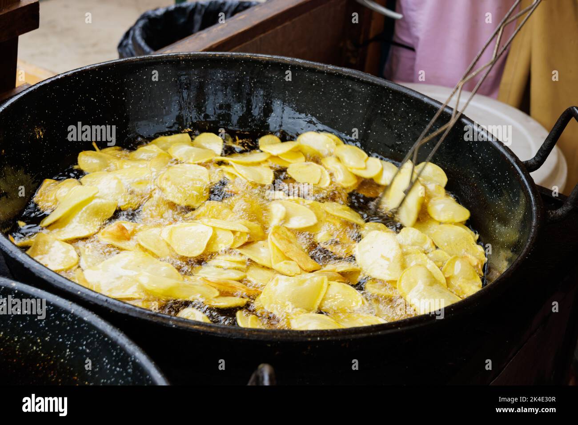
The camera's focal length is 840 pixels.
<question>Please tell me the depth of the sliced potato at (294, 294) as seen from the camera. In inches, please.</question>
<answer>Approx. 29.8 inches</answer>
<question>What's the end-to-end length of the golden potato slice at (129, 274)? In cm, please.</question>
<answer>Approx. 8.2 centimetres</answer>
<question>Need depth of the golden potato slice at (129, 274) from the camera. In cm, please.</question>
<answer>Approx. 74.3 centimetres</answer>
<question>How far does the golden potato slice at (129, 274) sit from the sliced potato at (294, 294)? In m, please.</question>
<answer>Approx. 0.147 metres</answer>
